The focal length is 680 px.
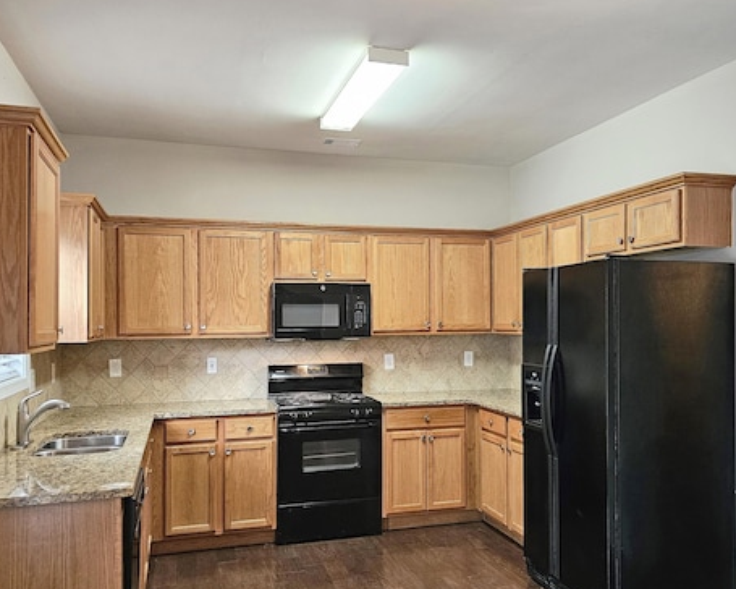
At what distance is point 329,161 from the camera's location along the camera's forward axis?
534 centimetres

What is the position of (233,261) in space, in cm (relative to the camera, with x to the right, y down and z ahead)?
(-94, -23, 486)

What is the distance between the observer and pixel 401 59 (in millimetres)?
3261

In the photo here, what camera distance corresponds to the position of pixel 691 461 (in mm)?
3146

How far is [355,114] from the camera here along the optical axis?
3.96 metres

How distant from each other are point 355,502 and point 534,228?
2.28 metres

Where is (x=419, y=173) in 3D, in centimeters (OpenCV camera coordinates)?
(43, -98, 554)

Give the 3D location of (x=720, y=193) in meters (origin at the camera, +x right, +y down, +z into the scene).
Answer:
(1.72, -0.49, 3.25)

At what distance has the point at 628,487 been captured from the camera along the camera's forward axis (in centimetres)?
307

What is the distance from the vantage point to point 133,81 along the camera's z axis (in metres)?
3.76

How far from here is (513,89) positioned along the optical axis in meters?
3.82

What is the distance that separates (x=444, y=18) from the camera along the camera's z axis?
116 inches

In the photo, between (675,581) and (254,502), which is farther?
(254,502)

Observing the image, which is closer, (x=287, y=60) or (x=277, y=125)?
(x=287, y=60)

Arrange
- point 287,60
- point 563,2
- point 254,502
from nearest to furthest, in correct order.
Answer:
point 563,2
point 287,60
point 254,502

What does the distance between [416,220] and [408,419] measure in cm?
163

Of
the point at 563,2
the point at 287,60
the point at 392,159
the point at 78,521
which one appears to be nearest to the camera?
the point at 78,521

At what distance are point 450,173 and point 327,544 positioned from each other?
10.00 feet

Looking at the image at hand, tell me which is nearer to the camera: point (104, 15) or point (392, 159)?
point (104, 15)

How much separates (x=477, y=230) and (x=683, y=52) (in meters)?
2.36

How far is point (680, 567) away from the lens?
308 cm

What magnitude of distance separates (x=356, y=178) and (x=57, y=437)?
114 inches

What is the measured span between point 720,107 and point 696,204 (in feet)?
1.98
